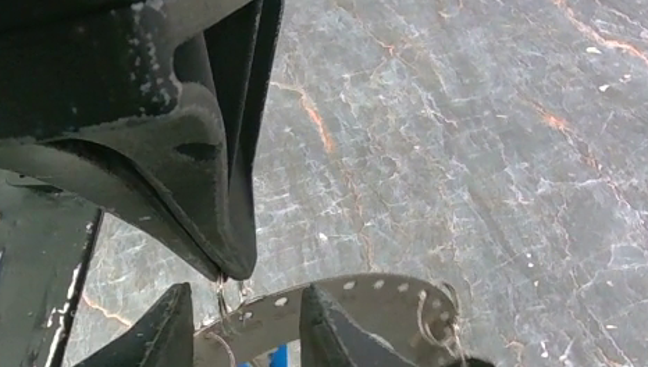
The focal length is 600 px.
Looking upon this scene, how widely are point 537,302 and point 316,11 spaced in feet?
1.130

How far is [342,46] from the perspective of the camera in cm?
54.7

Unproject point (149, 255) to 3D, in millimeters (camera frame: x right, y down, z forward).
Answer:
(-121, 49, 402)

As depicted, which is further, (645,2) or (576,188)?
(645,2)

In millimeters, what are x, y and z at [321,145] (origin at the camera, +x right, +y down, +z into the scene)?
(-3, -29, 467)

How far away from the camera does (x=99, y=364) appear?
86 millimetres

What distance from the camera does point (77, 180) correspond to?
0.108 m

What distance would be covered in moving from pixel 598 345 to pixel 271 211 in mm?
216

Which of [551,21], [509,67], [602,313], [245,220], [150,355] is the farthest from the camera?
[551,21]

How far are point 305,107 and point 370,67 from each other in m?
0.072

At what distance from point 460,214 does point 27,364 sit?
29.8cm

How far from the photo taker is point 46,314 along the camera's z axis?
371 millimetres

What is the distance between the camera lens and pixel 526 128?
0.471 metres

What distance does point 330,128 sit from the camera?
47.9 centimetres

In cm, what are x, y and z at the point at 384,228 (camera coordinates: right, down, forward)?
(3.9, 3.1, 41.2)

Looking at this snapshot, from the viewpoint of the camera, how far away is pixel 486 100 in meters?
0.492

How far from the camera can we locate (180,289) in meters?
0.137

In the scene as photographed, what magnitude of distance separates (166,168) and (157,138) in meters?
0.013

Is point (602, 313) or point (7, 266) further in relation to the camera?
point (7, 266)

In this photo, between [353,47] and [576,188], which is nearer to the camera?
[576,188]

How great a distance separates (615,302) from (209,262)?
11.85 inches

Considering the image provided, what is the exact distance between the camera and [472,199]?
426 mm

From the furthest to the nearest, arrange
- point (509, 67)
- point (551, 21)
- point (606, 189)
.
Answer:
point (551, 21) → point (509, 67) → point (606, 189)
